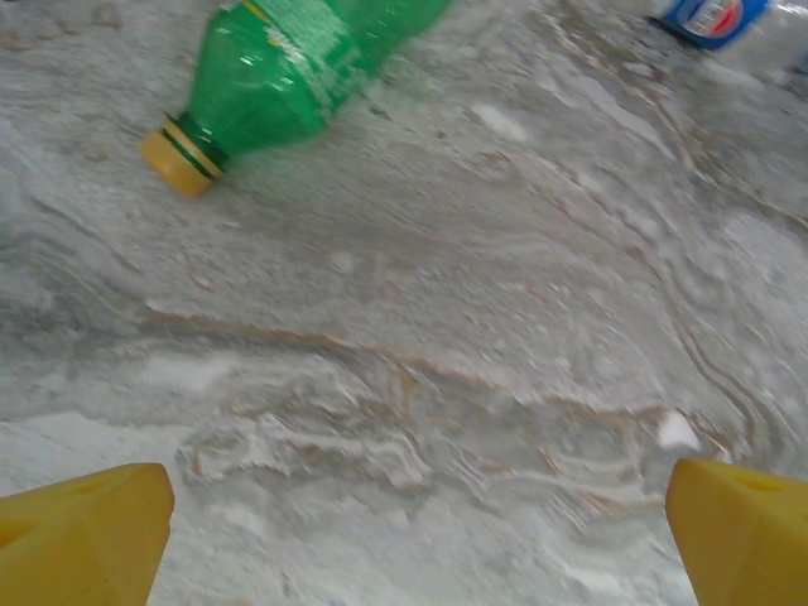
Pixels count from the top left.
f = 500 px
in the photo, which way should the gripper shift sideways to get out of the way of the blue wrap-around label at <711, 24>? left
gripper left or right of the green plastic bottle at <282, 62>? right
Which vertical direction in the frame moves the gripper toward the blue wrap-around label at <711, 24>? up
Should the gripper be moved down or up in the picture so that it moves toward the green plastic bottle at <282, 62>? up
